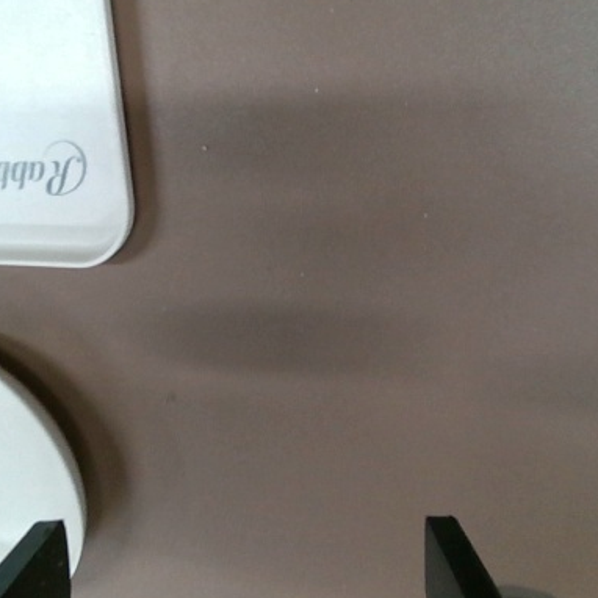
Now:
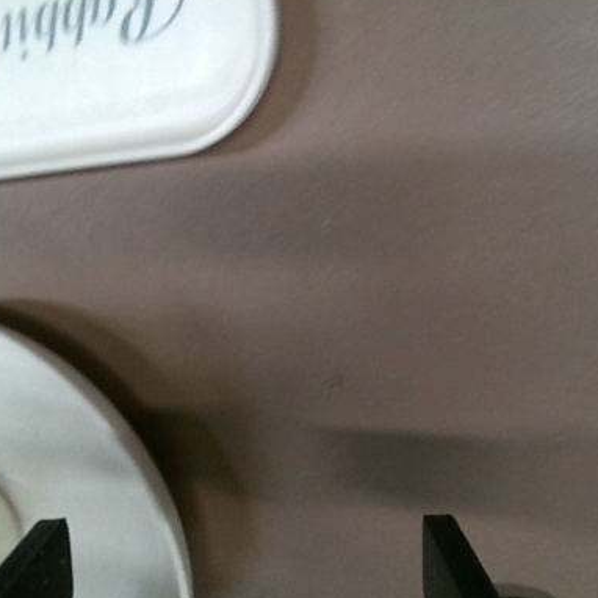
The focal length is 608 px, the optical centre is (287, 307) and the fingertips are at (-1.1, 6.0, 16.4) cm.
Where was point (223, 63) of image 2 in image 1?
[106, 216]
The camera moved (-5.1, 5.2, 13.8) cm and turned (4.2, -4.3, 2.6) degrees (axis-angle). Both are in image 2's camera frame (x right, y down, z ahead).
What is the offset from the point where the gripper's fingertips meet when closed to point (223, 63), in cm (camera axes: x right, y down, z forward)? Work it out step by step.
Match in image 1: (106, 216)
Lens distortion: small
Without the rotation = (106, 216) rotated by (-4.2, 4.3, -2.6) degrees = (153, 269)
Disparity in y = 269 - 63 = 206 px
Pixels from centre = 269 - 307 = -38 px
Depth = (focal length * move down - pixels from centre * move ahead) / disparity = (608 * 5.2 - (-38) * 13.8) / 206 = (3161.6 - (-524.4)) / 206 = 3686 / 206 = 17.9 cm
Right of the camera = (x - centre x) * depth / focal length = (223 - 287) * 17.9 / 608 = -1.9 cm
Down from the camera = (y - centre y) * depth / focal length = (63 - 307) * 17.9 / 608 = -7.2 cm
Offset = (right, down, depth) - fingertips = (-1.9, -7.2, 17.9) - (-1.1, 6.0, 16.4) = (-0.8, -13.2, 1.5) cm
Is that point where the fingertips would close? no
